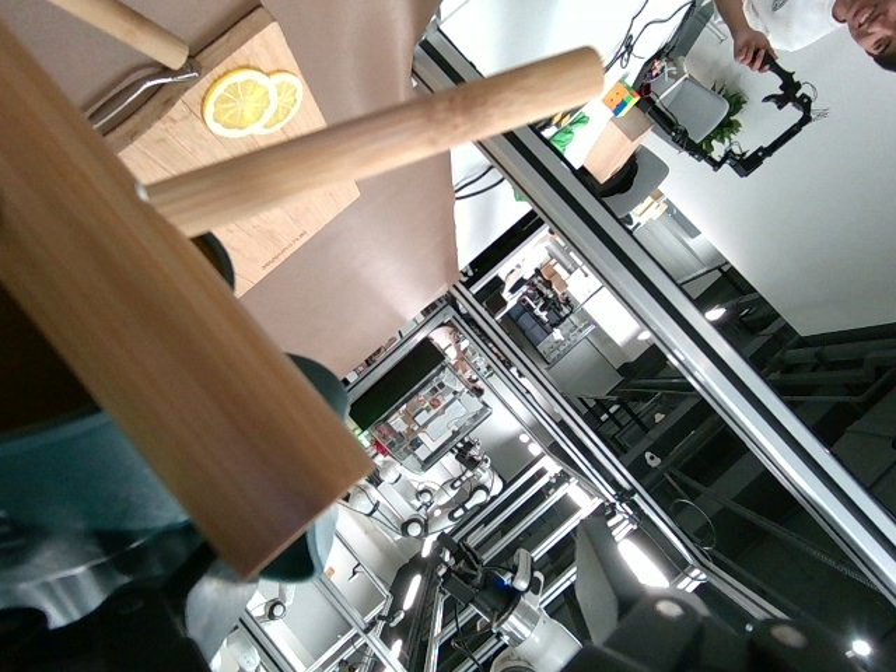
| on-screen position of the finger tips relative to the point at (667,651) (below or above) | Above |
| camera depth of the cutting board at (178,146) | 40 centimetres |
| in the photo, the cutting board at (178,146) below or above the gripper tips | Above |
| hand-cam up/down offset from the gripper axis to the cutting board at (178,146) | Up: 19 centimetres |
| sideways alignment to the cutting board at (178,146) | Left: 19 centimetres |
